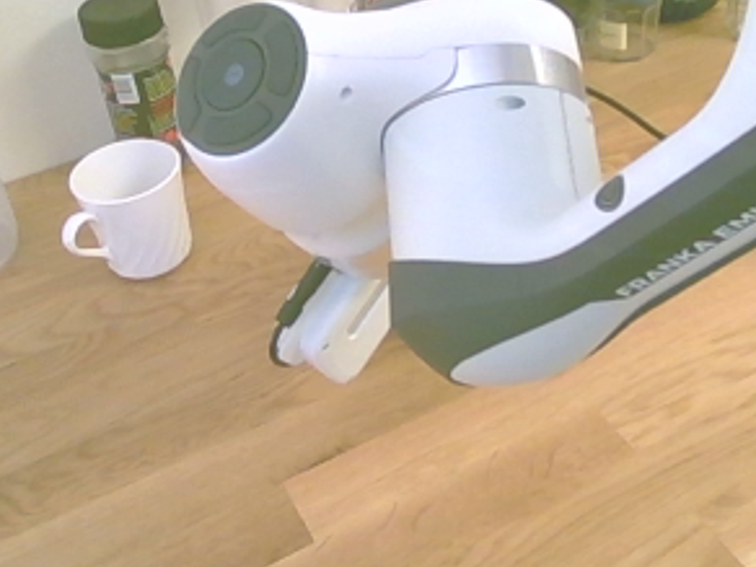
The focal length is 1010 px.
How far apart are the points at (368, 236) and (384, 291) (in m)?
0.10
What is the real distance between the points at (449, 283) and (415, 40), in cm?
10.5
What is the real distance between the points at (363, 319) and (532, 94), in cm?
22.4
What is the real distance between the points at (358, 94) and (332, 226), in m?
0.08
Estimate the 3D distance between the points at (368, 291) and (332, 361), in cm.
4.7
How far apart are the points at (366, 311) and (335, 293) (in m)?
0.04
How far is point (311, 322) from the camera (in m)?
0.57
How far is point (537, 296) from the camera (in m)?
0.38
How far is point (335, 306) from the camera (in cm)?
56.8
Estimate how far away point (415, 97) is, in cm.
42.7
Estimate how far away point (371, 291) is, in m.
0.59
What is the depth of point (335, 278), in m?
0.57
